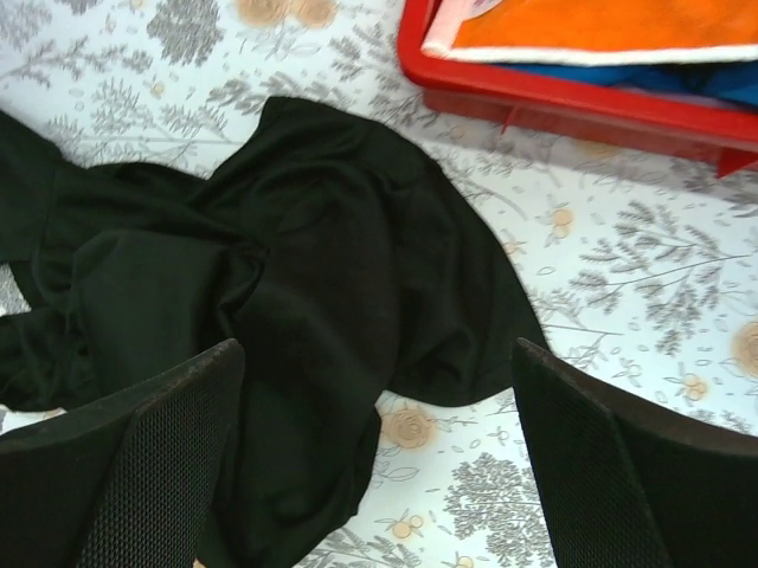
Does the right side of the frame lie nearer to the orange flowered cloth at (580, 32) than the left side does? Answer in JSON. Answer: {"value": "yes"}
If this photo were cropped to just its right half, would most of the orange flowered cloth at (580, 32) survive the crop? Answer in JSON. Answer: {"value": "yes"}
